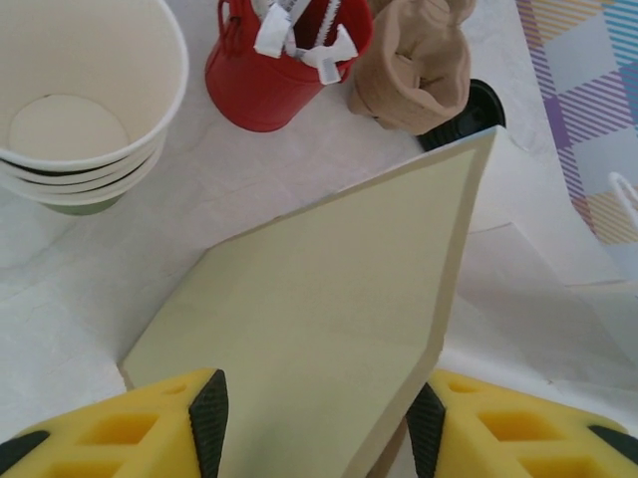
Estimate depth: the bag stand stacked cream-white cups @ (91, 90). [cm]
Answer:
22.3 centimetres
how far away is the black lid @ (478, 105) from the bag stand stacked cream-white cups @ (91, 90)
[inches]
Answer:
15.3 inches
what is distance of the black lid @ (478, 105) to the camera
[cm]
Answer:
44.1 centimetres
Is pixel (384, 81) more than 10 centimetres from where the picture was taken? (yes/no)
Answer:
yes
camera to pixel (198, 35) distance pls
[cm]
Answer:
34.3 centimetres
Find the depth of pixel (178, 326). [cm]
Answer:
23.5 centimetres
